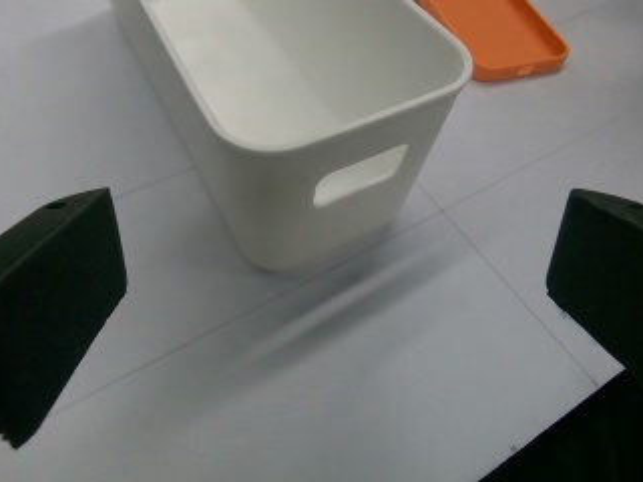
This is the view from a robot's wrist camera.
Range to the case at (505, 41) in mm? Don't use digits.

Three hundred eighteen millimetres

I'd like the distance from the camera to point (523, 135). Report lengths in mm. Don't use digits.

Two hundred seventy-two millimetres

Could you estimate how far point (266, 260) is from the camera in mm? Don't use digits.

One hundred ninety-eight millimetres

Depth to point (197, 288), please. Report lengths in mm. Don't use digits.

Two hundred six millimetres

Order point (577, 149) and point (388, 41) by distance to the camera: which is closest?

Point (388, 41)

